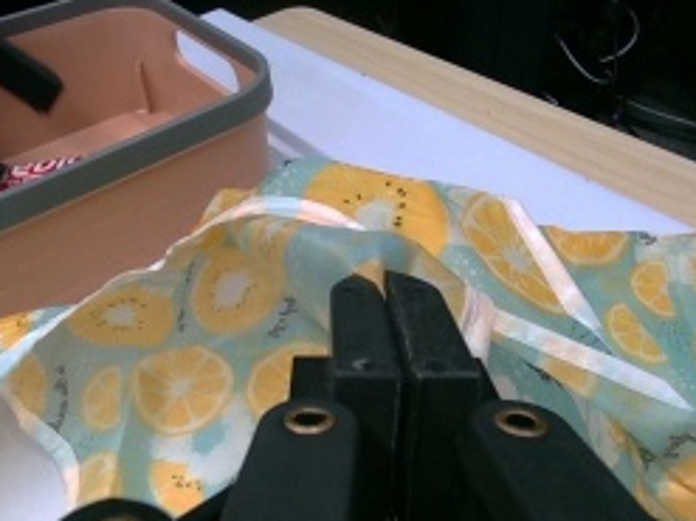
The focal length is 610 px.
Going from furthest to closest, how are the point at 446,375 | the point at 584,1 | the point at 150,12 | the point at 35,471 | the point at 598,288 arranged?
the point at 584,1, the point at 150,12, the point at 598,288, the point at 35,471, the point at 446,375

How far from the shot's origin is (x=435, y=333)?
0.089 metres

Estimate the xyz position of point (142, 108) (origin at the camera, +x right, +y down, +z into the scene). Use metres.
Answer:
(-0.155, -0.114, 0.454)

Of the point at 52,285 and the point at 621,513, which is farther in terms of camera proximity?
the point at 52,285

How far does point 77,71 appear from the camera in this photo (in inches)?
16.45

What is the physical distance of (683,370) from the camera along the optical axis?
276 mm

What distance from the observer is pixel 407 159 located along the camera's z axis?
1.361 feet

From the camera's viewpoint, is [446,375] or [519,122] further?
[519,122]

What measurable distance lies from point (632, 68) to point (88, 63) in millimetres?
1624

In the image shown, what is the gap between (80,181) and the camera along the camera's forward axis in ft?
0.855

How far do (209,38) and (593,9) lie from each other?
152.1 cm

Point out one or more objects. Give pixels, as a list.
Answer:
- bag (187, 373)

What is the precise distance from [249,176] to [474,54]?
135.0 centimetres

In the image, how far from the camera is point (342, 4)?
1.409 metres

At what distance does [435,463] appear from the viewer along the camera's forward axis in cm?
8.0

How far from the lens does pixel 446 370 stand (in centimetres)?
7.9

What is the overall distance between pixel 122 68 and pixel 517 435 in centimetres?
43.9

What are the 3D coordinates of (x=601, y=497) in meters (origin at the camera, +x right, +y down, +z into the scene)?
(0.024, 0.023, 0.059)
